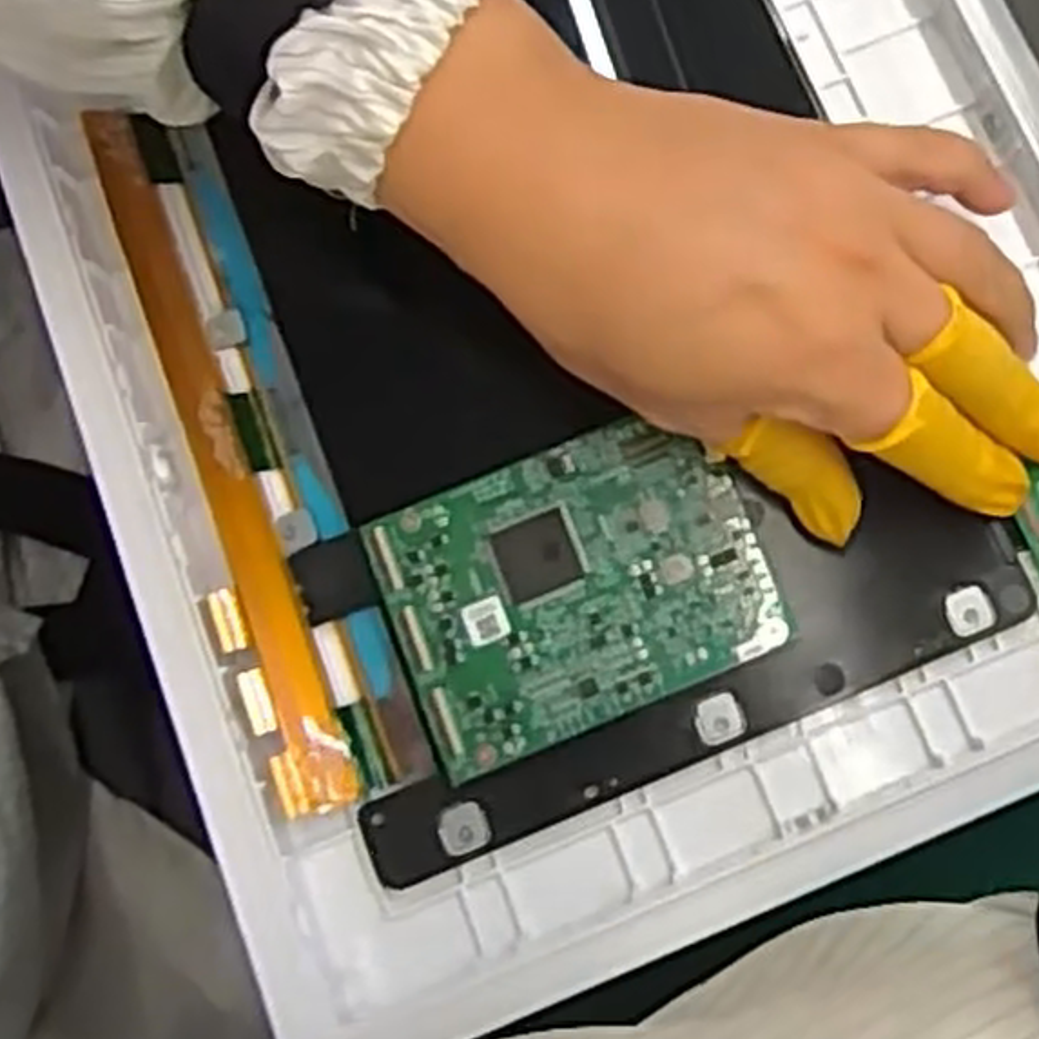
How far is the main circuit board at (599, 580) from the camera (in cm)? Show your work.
Opposite edges: (404, 666), (754, 522)
Actual size ≈ 9.8 cm
Size in the image = √((754 − 404)² + (666 − 522)²) = 378 px
Focal length ≈ 1270 px
Distance = focal length × actual size ÷ size in the image = 1270 × 9.8 ÷ 378 = 32.9 cm
